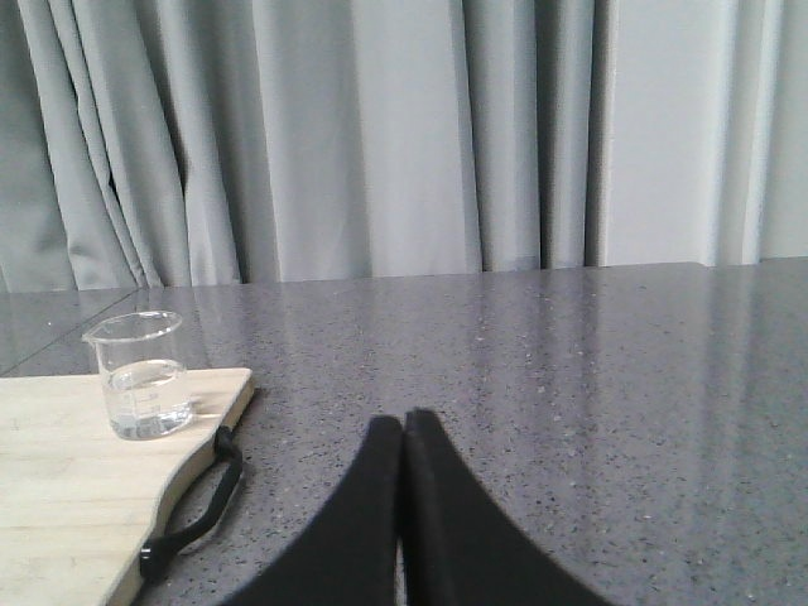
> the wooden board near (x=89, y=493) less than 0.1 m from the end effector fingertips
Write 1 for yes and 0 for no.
0
